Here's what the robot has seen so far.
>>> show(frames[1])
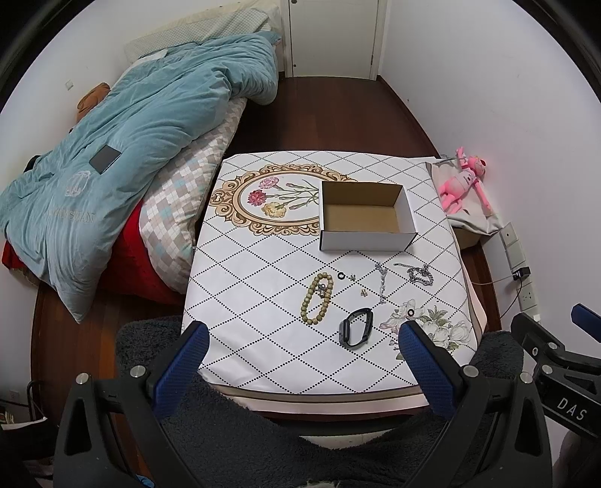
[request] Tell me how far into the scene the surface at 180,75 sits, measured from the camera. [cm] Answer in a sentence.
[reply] In camera coordinates, the surface at 180,75 has a depth of 76.2 centimetres.
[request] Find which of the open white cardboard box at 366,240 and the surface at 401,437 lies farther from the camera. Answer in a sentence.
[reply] Of the two, the open white cardboard box at 366,240 and the surface at 401,437, the farther is the open white cardboard box at 366,240.
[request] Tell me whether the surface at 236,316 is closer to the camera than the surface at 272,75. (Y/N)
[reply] Y.
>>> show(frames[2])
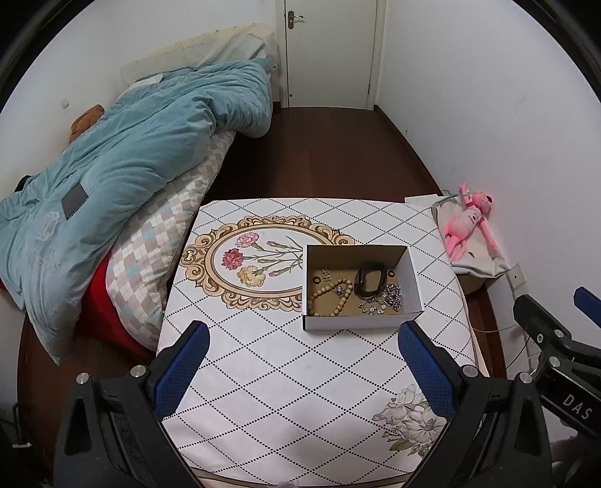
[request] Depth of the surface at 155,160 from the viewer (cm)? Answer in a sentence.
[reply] The range from the camera to the surface at 155,160 is 42.9 centimetres.
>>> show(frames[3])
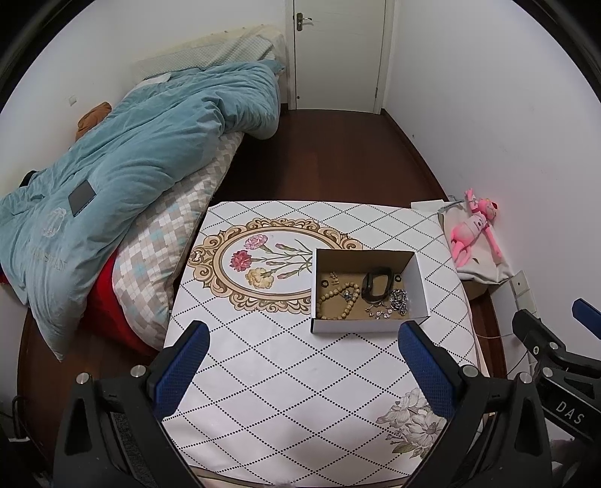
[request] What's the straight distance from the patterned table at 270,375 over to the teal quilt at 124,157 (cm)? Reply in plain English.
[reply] Straight-line distance, the patterned table at 270,375 to the teal quilt at 124,157: 55.5 centimetres.
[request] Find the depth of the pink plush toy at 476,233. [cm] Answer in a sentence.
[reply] Along the camera's viewing axis, the pink plush toy at 476,233 is 73.5 centimetres out.
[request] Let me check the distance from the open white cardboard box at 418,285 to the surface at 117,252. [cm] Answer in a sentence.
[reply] The distance of the open white cardboard box at 418,285 from the surface at 117,252 is about 60.0 centimetres.
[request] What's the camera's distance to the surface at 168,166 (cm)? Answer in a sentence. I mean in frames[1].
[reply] The distance from the camera to the surface at 168,166 is 52.1 centimetres.
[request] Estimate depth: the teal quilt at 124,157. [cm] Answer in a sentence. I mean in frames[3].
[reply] Looking through the camera, the teal quilt at 124,157 is about 38.3 centimetres away.
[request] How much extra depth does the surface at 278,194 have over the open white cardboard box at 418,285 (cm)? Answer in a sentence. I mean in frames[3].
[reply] Relative to the camera, the surface at 278,194 is deeper than the open white cardboard box at 418,285 by 87.7 centimetres.
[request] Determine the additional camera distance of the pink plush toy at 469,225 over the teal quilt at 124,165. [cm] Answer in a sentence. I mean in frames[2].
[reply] The distance from the camera to the pink plush toy at 469,225 exceeds that to the teal quilt at 124,165 by 36.4 centimetres.
